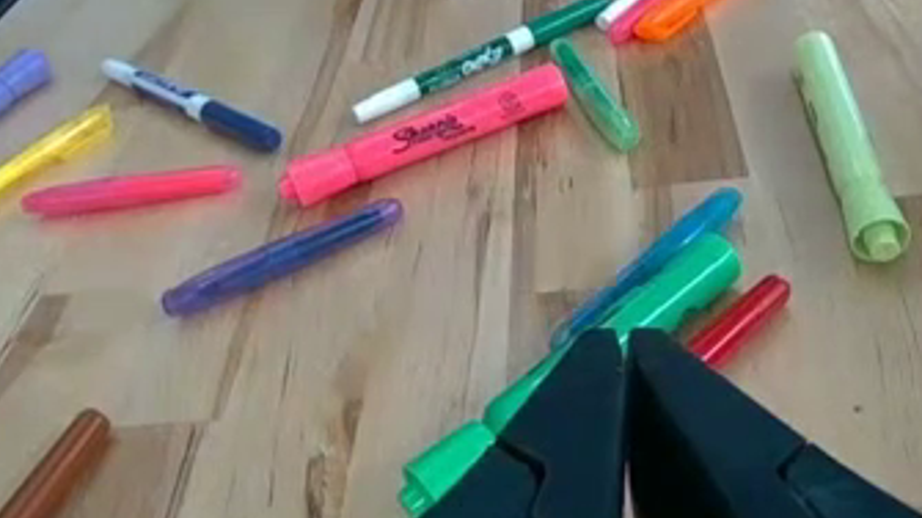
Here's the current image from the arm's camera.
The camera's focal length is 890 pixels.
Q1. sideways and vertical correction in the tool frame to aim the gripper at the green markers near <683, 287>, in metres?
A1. Right by 0.031 m and down by 0.061 m

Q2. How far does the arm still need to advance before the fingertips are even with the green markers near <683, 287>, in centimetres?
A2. 14.9 cm

